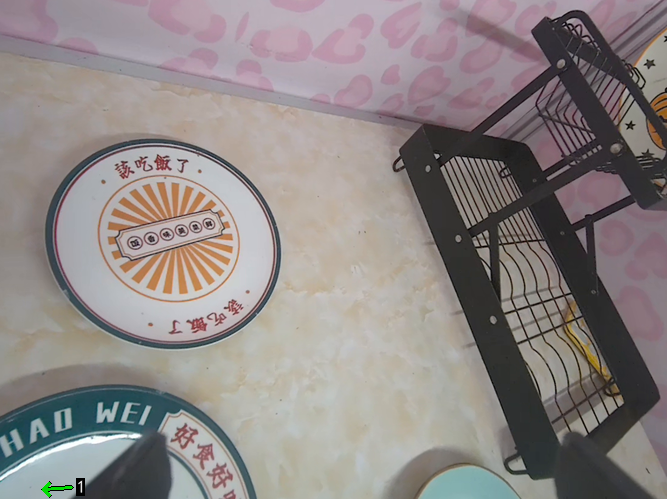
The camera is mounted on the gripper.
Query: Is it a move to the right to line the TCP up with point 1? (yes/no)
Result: no
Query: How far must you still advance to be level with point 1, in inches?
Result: 3.4
